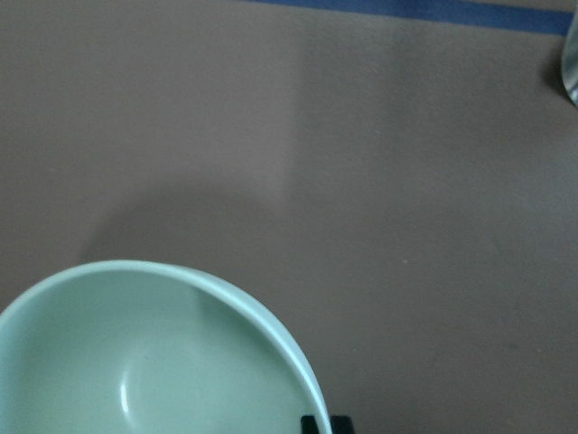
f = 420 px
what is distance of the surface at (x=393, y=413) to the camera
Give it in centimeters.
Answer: Depth: 19.3 centimeters.
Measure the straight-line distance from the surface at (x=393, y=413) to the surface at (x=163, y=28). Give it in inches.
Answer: 8.5 inches or so.
